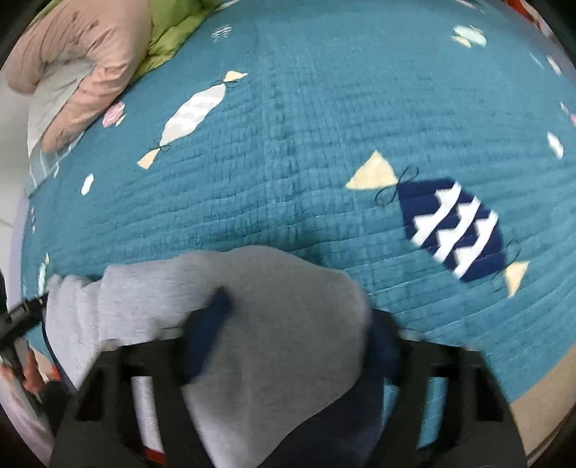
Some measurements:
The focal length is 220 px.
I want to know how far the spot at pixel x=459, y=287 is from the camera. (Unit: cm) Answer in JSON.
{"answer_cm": 11.1}
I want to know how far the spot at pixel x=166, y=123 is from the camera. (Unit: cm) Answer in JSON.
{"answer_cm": 22.8}
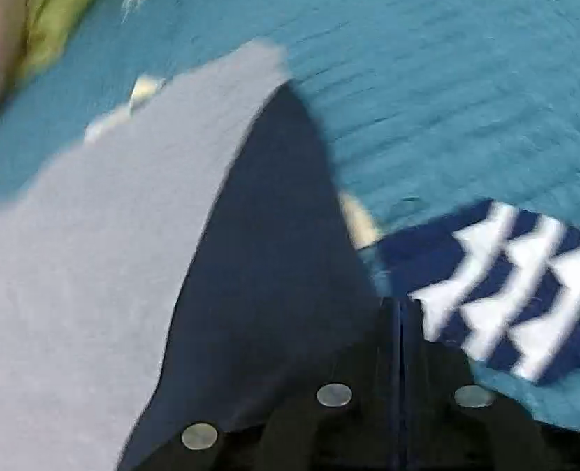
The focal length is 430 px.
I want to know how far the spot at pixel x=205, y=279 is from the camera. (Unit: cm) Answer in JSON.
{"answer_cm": 18.8}
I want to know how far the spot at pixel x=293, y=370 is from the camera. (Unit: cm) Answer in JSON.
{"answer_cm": 15.2}
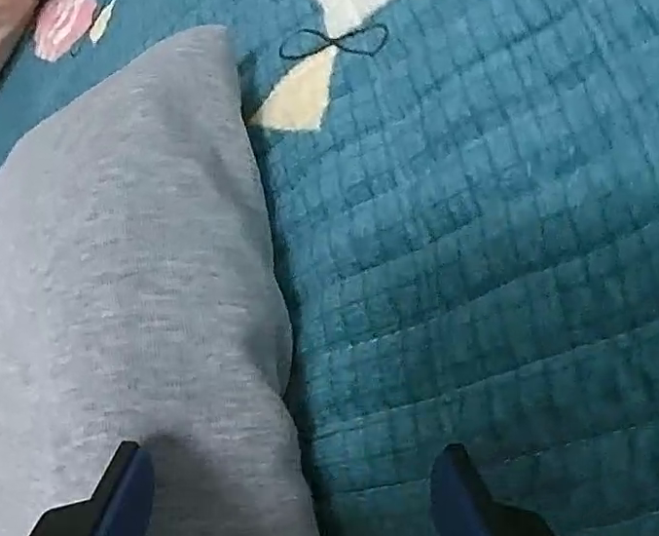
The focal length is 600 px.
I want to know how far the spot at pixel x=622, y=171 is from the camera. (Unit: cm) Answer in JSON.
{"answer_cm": 11.6}
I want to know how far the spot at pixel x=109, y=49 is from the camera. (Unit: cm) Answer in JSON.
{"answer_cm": 29.6}
